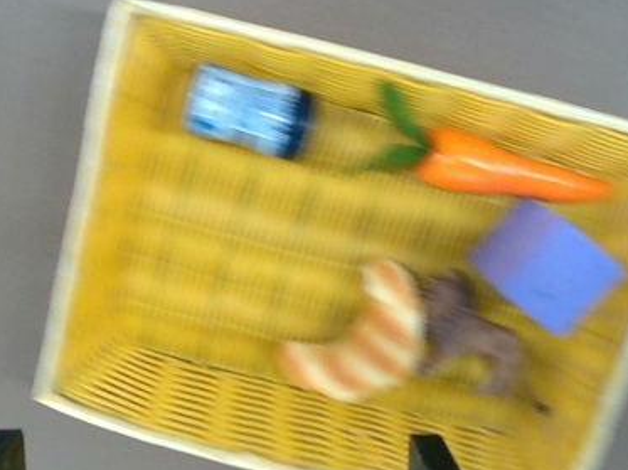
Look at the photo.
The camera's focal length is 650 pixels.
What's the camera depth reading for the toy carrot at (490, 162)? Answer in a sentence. Seen from the camera, the toy carrot at (490, 162) lies at a depth of 43.8 cm.
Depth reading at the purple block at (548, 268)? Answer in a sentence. Along the camera's viewing axis, the purple block at (548, 268) is 42.6 cm out.
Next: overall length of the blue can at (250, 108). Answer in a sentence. Tip to tip, the blue can at (250, 108) measures about 7.9 cm.
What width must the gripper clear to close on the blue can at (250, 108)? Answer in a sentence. The real width of the blue can at (250, 108) is roughly 4.2 cm.
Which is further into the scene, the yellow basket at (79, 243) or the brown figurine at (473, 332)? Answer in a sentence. From the camera's viewpoint, the farther of the yellow basket at (79, 243) and the brown figurine at (473, 332) is the brown figurine.
